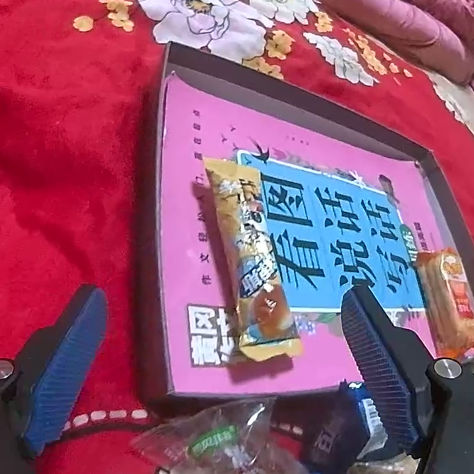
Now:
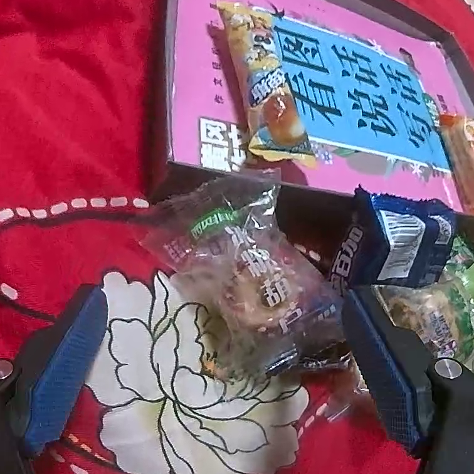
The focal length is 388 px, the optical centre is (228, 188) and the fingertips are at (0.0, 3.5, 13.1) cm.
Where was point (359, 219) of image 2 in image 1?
[342, 407]
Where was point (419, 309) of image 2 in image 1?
out of view
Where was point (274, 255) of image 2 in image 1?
[269, 467]
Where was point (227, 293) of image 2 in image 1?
out of view
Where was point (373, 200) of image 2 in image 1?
[356, 394]
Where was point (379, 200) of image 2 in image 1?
[361, 389]
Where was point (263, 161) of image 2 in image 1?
[254, 362]
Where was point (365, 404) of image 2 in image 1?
out of view
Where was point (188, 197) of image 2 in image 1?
[187, 420]
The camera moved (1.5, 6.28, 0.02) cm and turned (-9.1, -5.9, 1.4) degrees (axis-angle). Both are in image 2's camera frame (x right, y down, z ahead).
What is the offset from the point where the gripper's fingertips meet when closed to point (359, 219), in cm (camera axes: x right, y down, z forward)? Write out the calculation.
Match in image 1: (342, 407)
Lens distortion: too large to triangulate
Depth ~ 16.3 cm
Right of the camera ~ 5.8 cm
Down from the camera ~ 1.3 cm
Offset = (right, down, depth) - fingertips = (5.8, 1.3, 16.3) - (0.0, 3.5, 13.1) = (5.8, -2.2, 3.2) cm
Would the fingertips close on that exact spot? no
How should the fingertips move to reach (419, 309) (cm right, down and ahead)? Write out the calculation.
Match in image 1: out of view, so can't triangulate
Depth ~ 14.2 cm
Right of the camera ~ 7.9 cm
Down from the camera ~ 5.0 cm
Offset = (right, down, depth) - fingertips = (7.9, 5.0, 14.2) - (0.0, 3.5, 13.1) = (7.9, 1.5, 1.1) cm
Would the fingertips close on that exact spot? no
